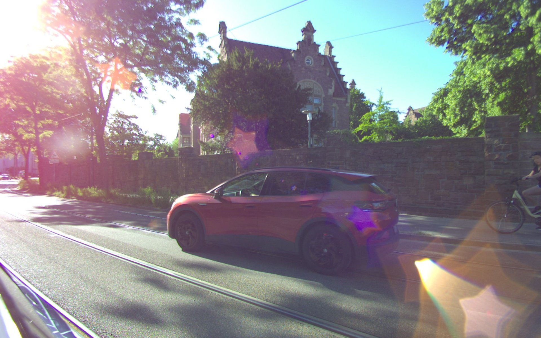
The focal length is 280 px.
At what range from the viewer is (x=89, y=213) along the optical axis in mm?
11097

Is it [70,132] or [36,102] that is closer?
[36,102]

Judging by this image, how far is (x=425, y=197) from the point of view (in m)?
3.67

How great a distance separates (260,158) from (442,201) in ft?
31.3

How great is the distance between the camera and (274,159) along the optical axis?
1230 cm

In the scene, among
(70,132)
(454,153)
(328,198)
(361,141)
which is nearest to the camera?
(328,198)

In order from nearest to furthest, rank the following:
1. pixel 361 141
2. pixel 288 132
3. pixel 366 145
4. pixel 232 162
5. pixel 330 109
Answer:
pixel 366 145 < pixel 361 141 < pixel 232 162 < pixel 288 132 < pixel 330 109

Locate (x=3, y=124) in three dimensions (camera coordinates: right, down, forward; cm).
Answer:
(-3026, -488, 3232)

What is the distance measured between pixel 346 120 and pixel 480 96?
2434cm

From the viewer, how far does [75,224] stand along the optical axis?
873 cm

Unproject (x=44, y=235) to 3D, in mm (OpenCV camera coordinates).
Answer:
(-5547, 1622, 7014)

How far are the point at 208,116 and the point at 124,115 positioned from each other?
3212 cm

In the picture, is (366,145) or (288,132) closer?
(366,145)

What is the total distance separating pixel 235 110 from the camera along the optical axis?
20940mm

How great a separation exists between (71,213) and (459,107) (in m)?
18.7

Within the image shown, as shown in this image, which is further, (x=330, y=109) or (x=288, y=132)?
(x=330, y=109)

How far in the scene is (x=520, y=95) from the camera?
629 inches

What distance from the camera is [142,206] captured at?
12.4 meters

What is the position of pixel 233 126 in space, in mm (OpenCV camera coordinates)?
(-2365, -2923, 20352)

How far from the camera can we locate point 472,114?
15852 millimetres

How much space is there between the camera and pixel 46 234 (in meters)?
7.04

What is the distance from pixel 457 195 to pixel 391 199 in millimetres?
5943

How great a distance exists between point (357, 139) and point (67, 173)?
96.9 ft
